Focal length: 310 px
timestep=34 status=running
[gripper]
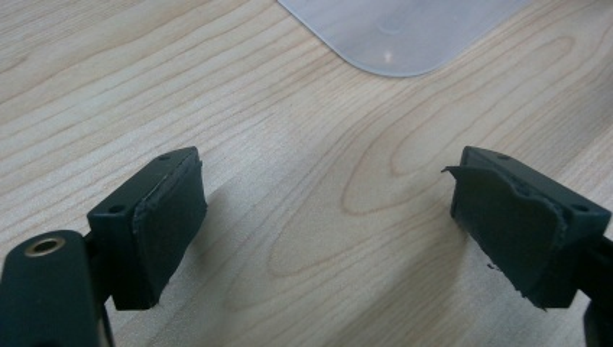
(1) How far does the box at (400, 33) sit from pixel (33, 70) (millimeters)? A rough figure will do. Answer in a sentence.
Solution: The direct distance between pixel (33, 70) and the box at (400, 33) works out to 154 mm.
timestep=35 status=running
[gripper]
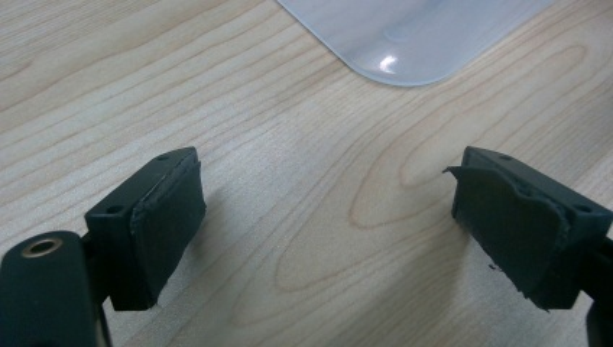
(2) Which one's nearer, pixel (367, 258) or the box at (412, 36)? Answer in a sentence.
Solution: Checking pixel (367, 258) against the box at (412, 36), the one with less depth is pixel (367, 258).
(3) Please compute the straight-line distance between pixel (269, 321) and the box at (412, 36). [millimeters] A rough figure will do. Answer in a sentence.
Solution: The straight-line distance between pixel (269, 321) and the box at (412, 36) is 126 mm.
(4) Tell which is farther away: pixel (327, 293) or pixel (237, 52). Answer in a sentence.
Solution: Of pixel (327, 293) and pixel (237, 52), the camera is farther from pixel (237, 52).
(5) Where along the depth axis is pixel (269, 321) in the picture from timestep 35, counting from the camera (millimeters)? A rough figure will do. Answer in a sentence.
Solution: Measured from the camera, pixel (269, 321) in the picture from timestep 35 is 92 mm away.
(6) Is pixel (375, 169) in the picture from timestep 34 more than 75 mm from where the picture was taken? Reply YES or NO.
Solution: YES
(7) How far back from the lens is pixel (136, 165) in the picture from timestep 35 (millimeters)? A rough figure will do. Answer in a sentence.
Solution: In camera coordinates, pixel (136, 165) in the picture from timestep 35 has a depth of 111 mm.
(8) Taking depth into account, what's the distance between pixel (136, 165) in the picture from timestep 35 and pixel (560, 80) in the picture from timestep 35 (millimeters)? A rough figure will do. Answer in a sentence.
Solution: The 3D distance between pixel (136, 165) in the picture from timestep 35 and pixel (560, 80) in the picture from timestep 35 comes to 171 mm.
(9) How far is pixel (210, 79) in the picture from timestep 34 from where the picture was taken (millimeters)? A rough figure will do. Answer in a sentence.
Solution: Measured from the camera, pixel (210, 79) in the picture from timestep 34 is 126 mm away.
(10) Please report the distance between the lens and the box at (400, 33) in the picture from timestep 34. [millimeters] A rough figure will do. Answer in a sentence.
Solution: The box at (400, 33) in the picture from timestep 34 sits 137 mm from the camera.
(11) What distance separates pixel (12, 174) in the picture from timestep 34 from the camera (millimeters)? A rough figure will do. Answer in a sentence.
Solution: Pixel (12, 174) in the picture from timestep 34 sits 110 mm from the camera.
